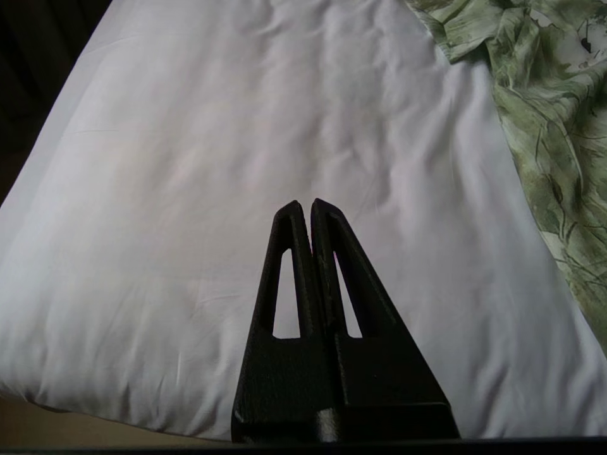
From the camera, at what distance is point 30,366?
0.845 ft

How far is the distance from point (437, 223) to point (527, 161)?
96mm

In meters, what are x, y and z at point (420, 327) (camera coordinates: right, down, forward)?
(0.083, 0.073, 0.304)

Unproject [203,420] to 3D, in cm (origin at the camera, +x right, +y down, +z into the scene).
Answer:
(-6.6, 12.5, 25.6)

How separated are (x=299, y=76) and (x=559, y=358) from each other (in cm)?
34.8

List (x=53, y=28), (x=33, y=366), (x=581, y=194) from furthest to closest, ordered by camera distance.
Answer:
(x=53, y=28)
(x=581, y=194)
(x=33, y=366)

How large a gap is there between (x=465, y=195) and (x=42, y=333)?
0.348 m

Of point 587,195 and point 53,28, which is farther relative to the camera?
point 53,28

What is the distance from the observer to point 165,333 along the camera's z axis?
0.270 meters

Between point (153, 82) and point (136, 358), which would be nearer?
point (136, 358)

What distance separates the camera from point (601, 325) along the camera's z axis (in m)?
0.299

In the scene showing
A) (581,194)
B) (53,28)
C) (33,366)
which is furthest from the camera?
(53,28)

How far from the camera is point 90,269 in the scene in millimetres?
284

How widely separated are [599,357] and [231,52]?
1.435 feet

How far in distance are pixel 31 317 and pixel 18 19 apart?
133.5cm

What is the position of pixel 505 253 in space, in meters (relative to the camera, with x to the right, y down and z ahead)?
(0.156, 0.020, 0.333)

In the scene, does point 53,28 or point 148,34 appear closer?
point 148,34

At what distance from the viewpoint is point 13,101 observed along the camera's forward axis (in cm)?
125.6

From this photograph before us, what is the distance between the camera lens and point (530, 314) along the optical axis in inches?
12.19

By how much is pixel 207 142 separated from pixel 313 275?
0.972 feet

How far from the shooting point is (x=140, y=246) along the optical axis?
30.2 centimetres

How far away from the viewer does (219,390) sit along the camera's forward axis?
0.257 meters

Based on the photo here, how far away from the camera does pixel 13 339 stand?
0.854 ft
